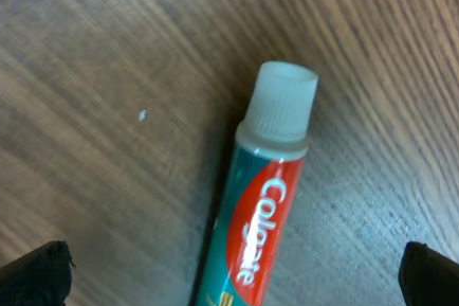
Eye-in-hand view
What is the separation between the fingertips and the toothpaste tube @ column 260, row 212?
Around 0.016 metres
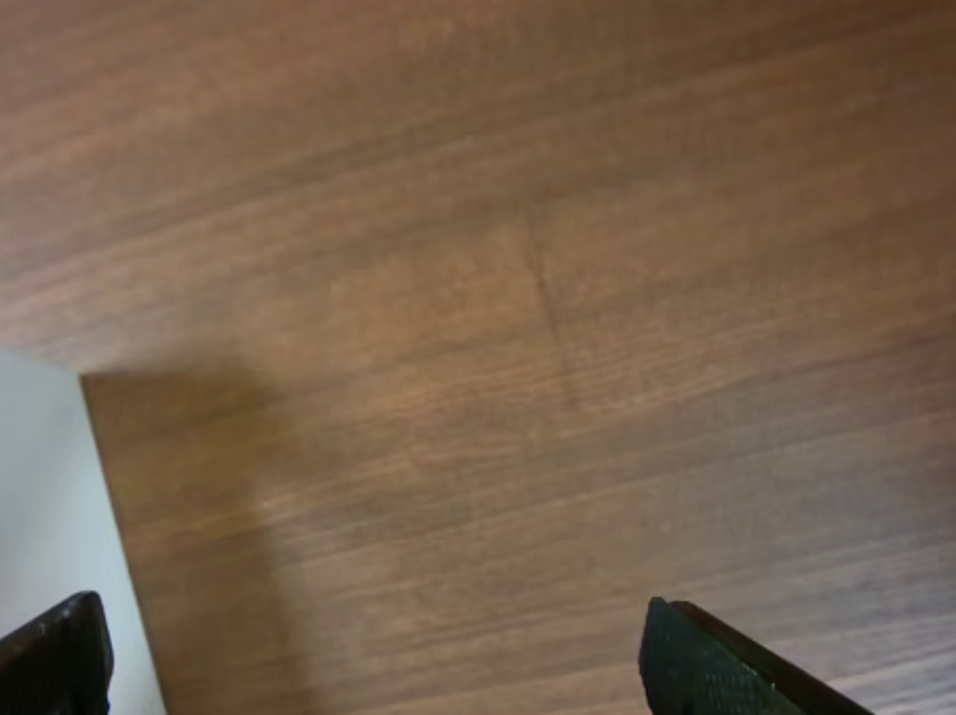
What is the separation between the fingertips and the container @ column 41, row 507?
Around 0.209 metres
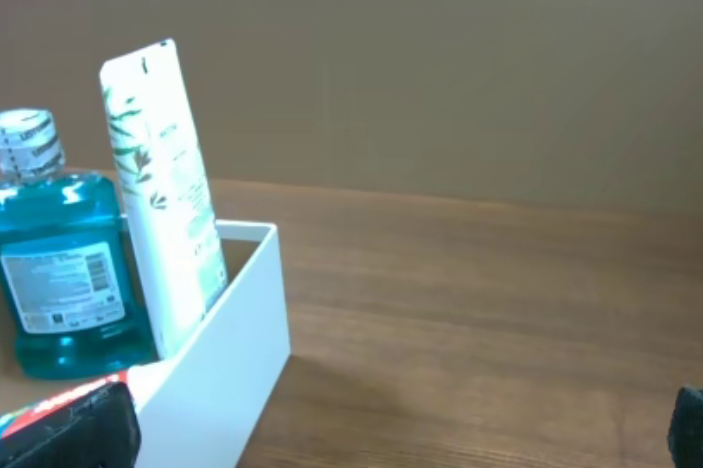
What is the separation between the fingertips and the tube @ column 166, row 194?
Around 0.230 metres
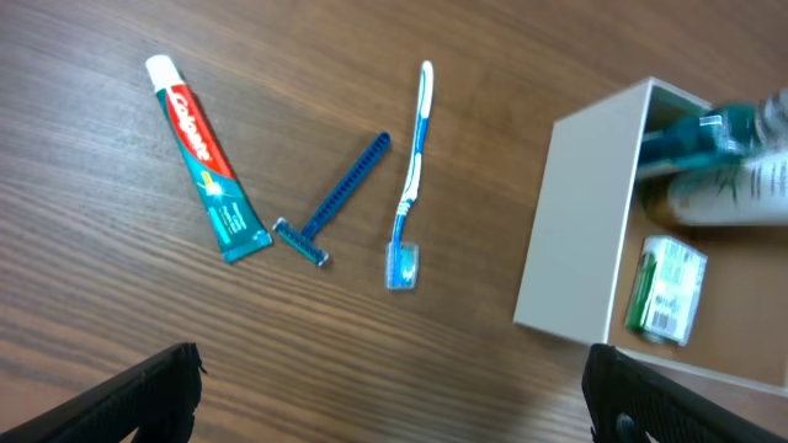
What is the separation between the fingertips and the toothbrush?
Around 0.233 metres
